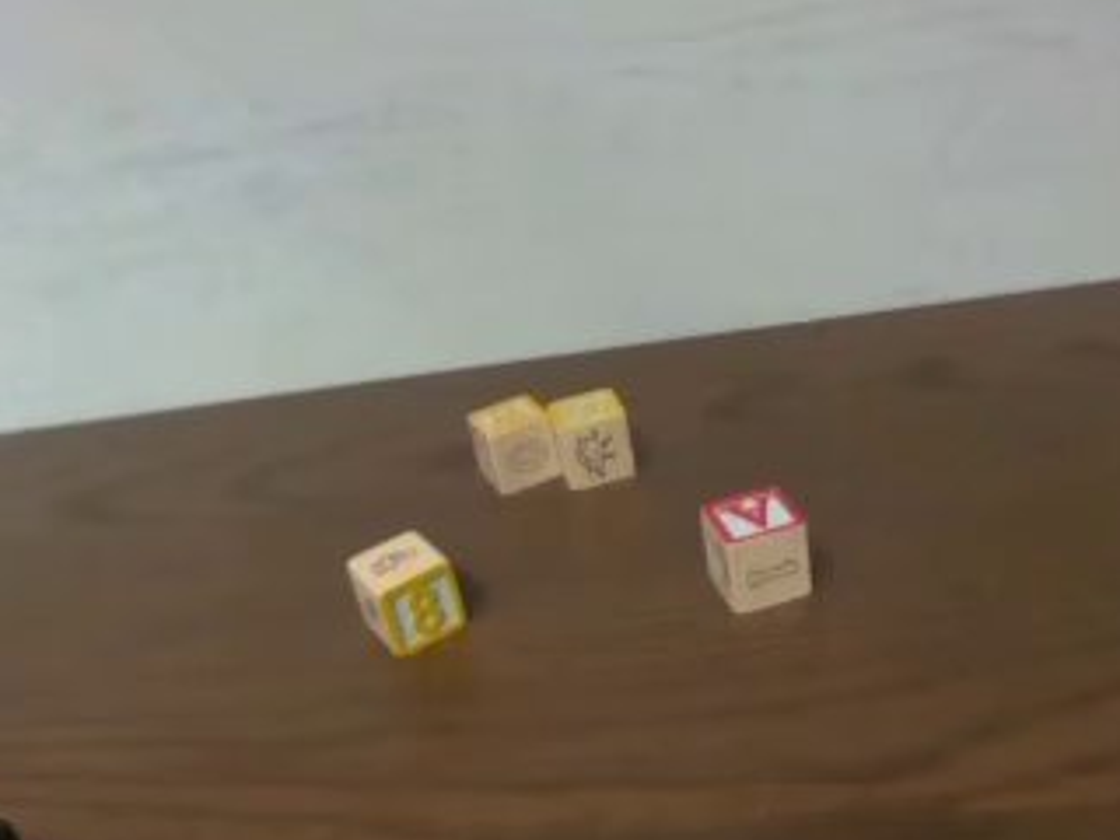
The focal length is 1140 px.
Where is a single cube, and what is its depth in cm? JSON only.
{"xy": [407, 589], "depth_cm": 40.2}
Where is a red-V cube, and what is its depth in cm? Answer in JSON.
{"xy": [757, 547], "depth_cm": 38.9}
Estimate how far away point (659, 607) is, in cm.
41.1
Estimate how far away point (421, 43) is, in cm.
53.3
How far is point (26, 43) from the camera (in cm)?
55.0
